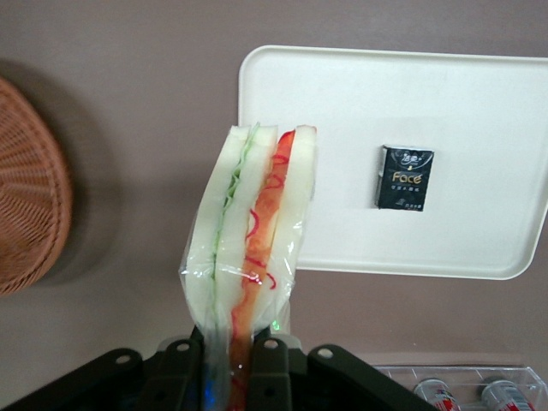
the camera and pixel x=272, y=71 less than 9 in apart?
No.
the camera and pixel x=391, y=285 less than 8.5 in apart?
No.
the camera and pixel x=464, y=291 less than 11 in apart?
No.
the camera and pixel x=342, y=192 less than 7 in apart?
No.
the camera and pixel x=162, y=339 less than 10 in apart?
No.
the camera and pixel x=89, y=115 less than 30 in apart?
Yes.
